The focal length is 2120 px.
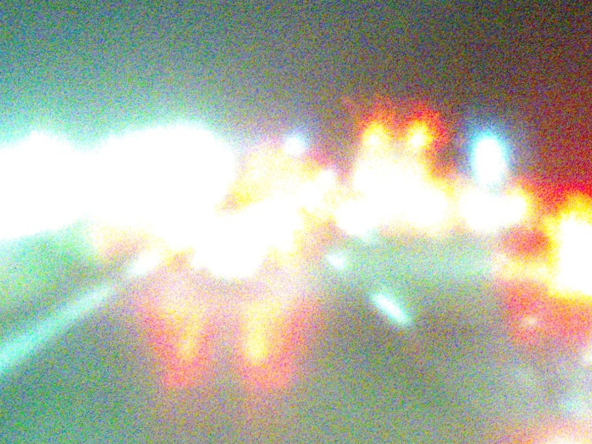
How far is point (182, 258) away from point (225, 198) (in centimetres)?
100

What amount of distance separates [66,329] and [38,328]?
1521mm

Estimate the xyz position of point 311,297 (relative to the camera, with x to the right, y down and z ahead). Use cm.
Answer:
(21, 102, 2866)

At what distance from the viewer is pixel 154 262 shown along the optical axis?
1121 inches

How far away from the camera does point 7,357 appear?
18582 mm

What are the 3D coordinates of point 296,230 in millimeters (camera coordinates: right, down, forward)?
(1, 122, 28645)

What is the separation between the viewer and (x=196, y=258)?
94.1 ft

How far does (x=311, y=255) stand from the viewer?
28.7 metres

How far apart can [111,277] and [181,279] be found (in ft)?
3.07

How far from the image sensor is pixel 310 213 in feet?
94.2

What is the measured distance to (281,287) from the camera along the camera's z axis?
1125 inches

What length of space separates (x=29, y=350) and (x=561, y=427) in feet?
25.6

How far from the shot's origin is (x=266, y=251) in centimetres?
2853

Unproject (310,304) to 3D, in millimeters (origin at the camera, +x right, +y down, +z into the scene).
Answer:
(204, 1109, 28666)

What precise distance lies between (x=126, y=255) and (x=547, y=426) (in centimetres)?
1547

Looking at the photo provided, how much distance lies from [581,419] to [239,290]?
15.2 m

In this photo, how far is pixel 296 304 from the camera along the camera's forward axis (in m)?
28.7

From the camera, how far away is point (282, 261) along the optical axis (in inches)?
1124
